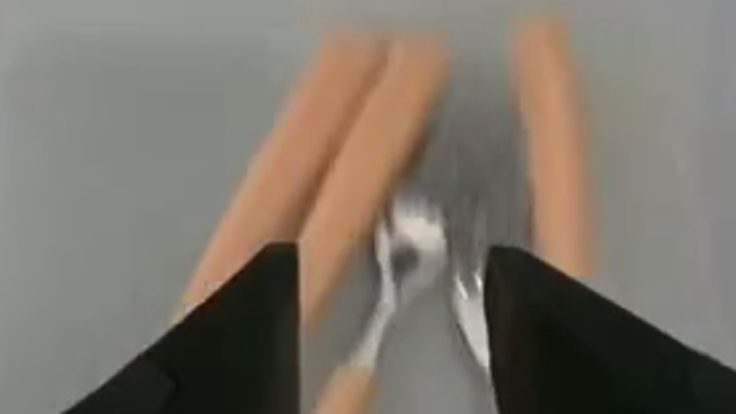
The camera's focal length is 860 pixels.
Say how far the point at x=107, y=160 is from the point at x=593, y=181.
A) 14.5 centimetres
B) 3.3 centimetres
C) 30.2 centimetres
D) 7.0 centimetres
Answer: A
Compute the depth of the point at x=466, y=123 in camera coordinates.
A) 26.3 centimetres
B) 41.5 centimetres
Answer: A
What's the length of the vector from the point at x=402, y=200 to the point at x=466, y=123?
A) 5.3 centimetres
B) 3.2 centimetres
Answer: B
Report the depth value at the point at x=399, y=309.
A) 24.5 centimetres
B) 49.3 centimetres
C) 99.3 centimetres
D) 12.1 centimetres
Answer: A
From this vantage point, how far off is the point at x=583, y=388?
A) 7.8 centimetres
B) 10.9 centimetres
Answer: A
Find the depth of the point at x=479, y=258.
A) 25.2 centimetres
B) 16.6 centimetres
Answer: A
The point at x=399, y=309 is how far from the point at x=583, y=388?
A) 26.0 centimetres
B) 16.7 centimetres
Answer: B
